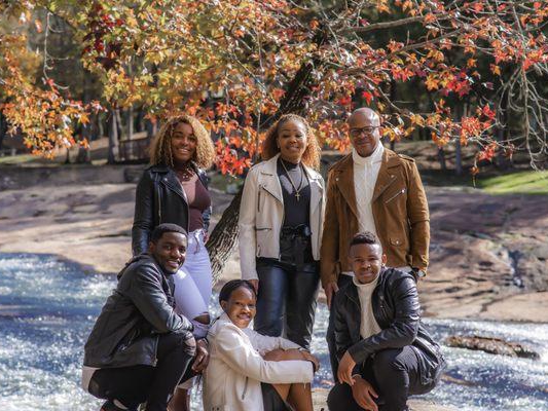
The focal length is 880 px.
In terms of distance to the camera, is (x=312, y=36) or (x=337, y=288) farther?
(x=312, y=36)

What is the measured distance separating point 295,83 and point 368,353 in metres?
3.47

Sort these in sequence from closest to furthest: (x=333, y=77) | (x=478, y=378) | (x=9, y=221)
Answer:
(x=333, y=77), (x=478, y=378), (x=9, y=221)

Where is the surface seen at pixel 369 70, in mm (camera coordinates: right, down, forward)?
(797, -1127, 7337)

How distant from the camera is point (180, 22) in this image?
687 centimetres

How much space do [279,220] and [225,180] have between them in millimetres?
21572

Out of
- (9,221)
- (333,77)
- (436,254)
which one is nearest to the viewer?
(333,77)

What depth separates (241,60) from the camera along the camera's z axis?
330 inches

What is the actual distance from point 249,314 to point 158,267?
0.59 m

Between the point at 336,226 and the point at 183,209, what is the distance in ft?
3.00

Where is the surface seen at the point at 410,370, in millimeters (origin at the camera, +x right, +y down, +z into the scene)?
(718, 866, 4618)

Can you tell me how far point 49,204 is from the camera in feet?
72.8

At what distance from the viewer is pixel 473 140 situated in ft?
23.6

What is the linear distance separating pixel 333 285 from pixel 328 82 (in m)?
2.68

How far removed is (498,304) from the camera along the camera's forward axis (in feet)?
41.9

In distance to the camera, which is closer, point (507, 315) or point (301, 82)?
point (301, 82)

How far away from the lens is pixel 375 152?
5166 mm

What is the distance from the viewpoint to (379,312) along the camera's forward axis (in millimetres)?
4728

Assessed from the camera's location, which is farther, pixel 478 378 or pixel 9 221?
pixel 9 221

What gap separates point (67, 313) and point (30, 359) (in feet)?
9.00

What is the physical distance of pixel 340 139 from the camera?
25.1ft

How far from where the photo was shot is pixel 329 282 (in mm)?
5104

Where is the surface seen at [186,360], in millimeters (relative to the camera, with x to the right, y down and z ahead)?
(-463, 821, 4670)
